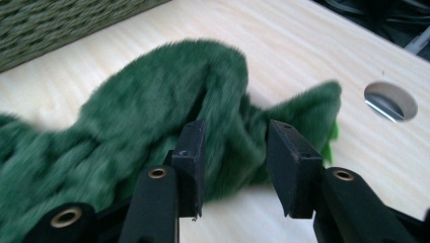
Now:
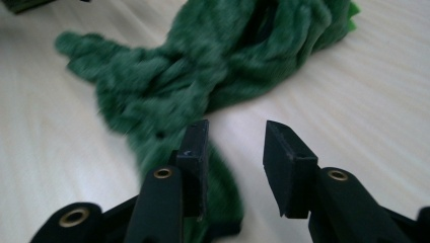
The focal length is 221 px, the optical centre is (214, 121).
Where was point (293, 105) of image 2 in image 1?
out of view
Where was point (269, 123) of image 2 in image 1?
on the gripper
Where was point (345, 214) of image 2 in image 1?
on the gripper
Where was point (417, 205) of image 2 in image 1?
out of view
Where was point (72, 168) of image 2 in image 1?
out of view
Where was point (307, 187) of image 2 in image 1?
on the gripper
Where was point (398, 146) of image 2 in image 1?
out of view
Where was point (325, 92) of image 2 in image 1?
out of view
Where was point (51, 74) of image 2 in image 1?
out of view
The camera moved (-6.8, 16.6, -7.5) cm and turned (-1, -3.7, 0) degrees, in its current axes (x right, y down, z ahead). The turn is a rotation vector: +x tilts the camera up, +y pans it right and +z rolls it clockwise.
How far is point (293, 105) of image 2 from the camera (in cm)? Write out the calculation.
Match in image 1: out of view, so can't triangulate
Depth ≈ 19.5 cm
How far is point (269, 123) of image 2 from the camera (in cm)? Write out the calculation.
Match in image 1: it moves with the camera, so can't triangulate
Depth ≈ 9.8 cm
